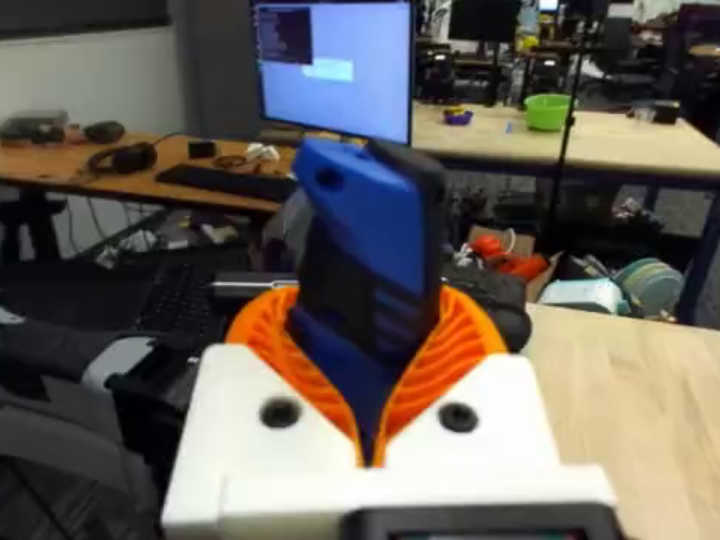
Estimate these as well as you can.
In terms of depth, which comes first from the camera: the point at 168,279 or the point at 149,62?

Looks like the point at 168,279.

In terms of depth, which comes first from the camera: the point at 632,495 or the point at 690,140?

Looks like the point at 632,495.

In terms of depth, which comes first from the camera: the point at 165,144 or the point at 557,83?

Looks like the point at 165,144.

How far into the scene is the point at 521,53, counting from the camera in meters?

The camera is 4.49 meters from the point at 521,53.

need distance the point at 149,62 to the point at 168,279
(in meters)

Straight line: 2.31 meters.

